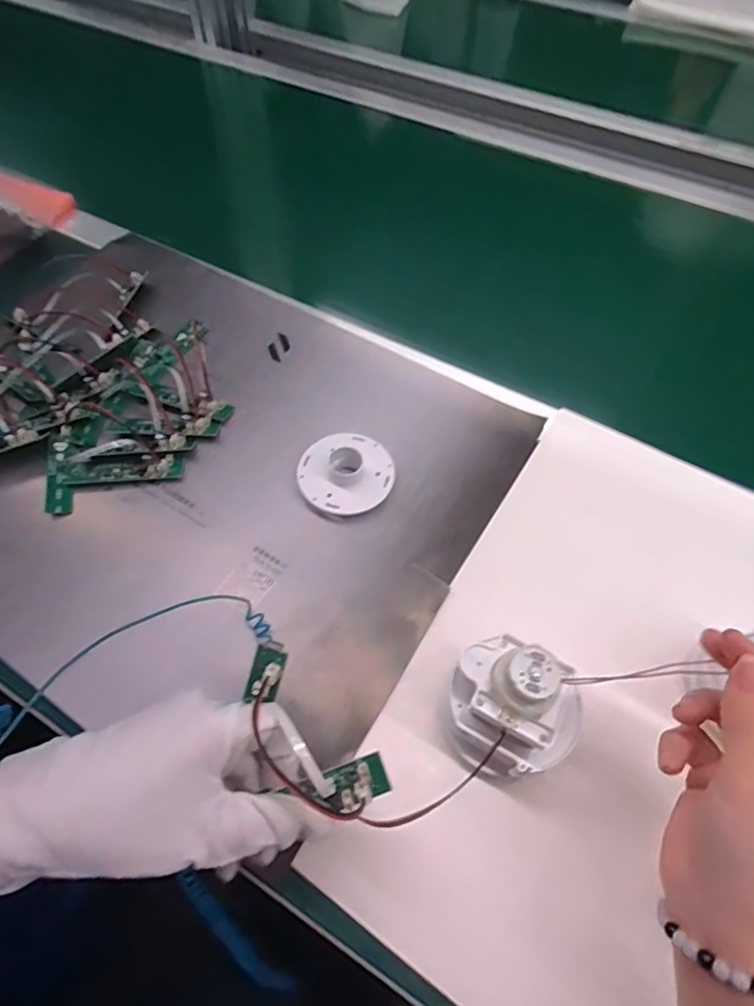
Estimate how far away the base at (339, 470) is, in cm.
39.0
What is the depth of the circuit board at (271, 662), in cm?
27.2
